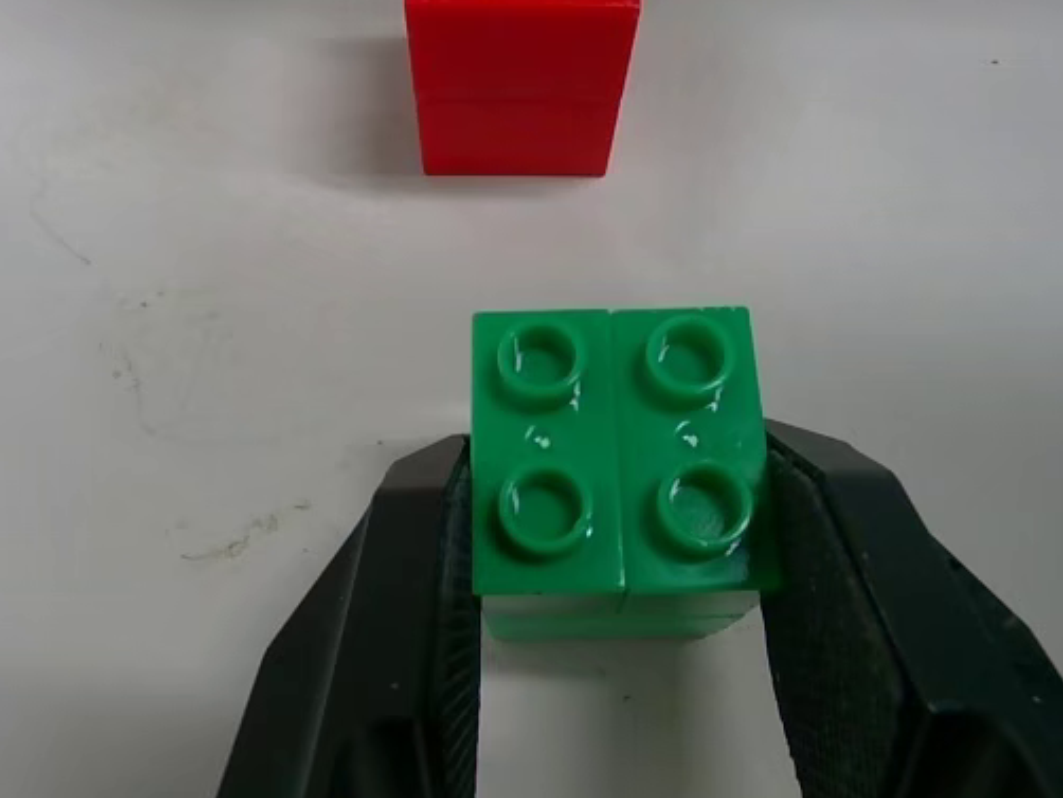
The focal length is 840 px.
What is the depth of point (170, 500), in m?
0.116
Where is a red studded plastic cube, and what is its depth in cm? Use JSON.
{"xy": [519, 34], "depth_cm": 10.9}
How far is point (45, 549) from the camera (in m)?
0.113
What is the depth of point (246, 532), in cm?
11.5
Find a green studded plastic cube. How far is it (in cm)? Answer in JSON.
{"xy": [617, 470], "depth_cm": 9.0}
